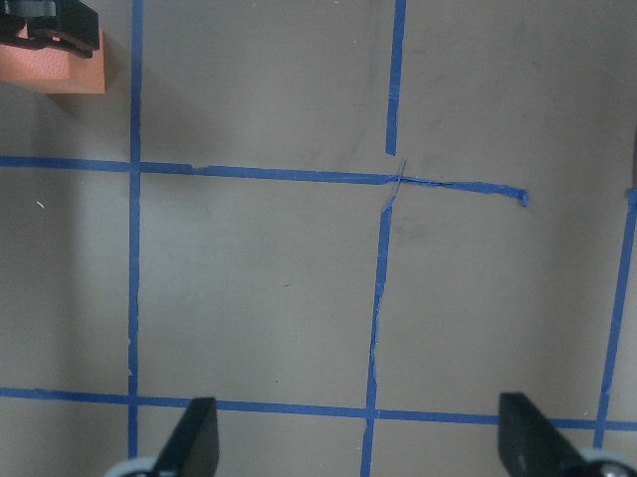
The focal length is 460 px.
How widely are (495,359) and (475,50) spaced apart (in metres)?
0.302

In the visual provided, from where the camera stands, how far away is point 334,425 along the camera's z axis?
478 mm

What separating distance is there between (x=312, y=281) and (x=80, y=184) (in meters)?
0.245

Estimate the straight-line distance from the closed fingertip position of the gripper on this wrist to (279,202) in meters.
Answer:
0.308

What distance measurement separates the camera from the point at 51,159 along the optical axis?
44.6cm

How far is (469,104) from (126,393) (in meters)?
0.446

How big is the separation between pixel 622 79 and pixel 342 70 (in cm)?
26.2

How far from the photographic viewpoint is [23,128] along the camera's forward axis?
443 millimetres

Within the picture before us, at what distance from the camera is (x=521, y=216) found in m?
0.448

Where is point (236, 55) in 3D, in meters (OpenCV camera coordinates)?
(-0.078, -0.174, 0.432)

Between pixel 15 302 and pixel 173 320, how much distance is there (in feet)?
0.528

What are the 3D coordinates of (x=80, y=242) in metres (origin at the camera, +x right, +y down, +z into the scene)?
(-0.237, 0.003, 0.456)

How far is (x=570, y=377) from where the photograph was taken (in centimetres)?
46.9

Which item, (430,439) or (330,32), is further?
(430,439)

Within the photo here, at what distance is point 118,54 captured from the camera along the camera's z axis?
1.420 ft

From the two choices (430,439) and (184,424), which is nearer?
(184,424)

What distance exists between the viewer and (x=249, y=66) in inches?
17.04

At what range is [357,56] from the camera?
1.412 feet

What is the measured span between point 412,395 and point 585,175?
0.275 m

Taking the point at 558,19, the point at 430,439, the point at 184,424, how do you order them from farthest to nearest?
the point at 430,439
the point at 558,19
the point at 184,424

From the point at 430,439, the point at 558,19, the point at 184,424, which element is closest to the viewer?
the point at 184,424

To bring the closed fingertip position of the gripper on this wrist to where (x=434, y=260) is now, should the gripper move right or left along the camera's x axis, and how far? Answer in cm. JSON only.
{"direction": "right", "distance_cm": 10.1}

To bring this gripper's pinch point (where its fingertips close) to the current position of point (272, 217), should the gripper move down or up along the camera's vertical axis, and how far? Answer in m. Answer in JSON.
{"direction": "up", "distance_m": 0.081}

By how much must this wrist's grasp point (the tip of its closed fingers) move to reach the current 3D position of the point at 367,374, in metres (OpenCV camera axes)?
(0.037, 0.079, 0.310)

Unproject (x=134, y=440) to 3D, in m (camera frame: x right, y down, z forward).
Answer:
(-0.194, 0.211, 0.483)

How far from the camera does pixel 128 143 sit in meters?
0.443
